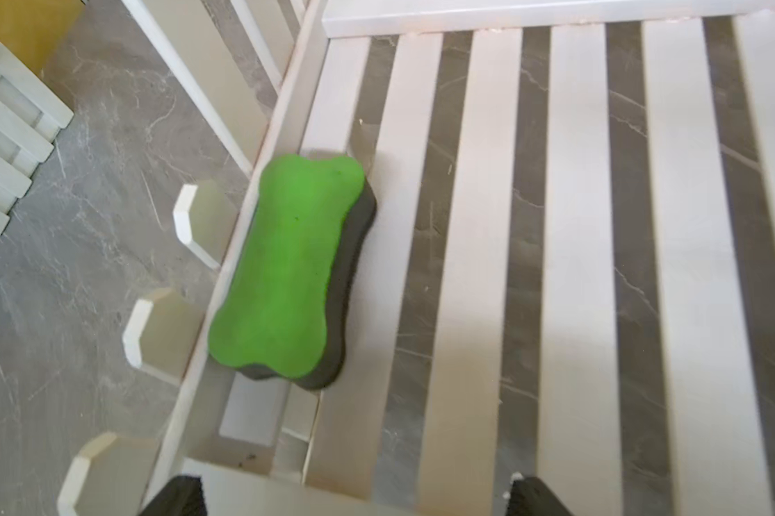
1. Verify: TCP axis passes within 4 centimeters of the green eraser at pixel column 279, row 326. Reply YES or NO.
YES
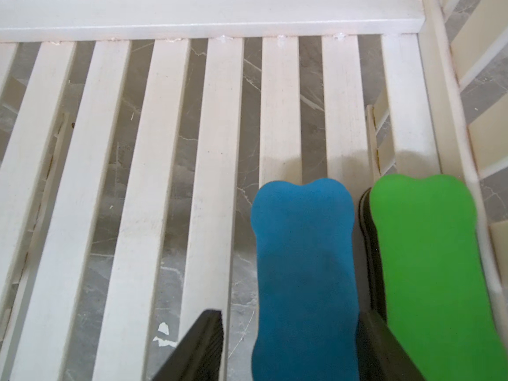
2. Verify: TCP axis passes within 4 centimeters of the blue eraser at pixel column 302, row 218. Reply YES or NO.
YES
